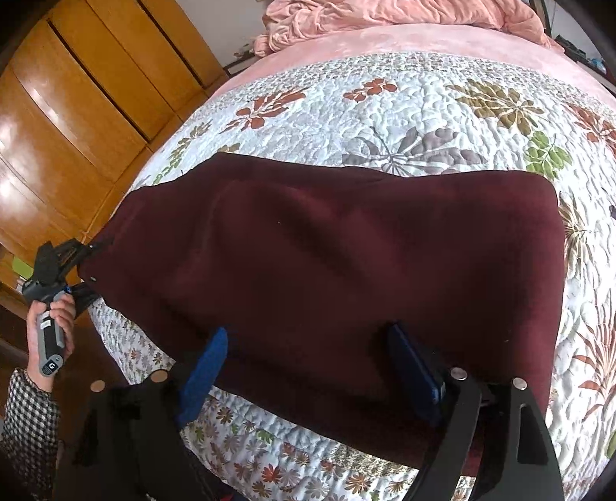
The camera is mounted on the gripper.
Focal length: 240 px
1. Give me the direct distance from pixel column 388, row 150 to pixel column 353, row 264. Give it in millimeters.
137
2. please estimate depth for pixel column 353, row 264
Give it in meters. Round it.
0.13
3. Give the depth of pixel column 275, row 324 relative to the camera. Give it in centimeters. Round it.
13
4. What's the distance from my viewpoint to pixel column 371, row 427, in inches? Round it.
4
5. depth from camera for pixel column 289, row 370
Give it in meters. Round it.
0.12
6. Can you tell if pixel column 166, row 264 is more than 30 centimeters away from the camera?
No
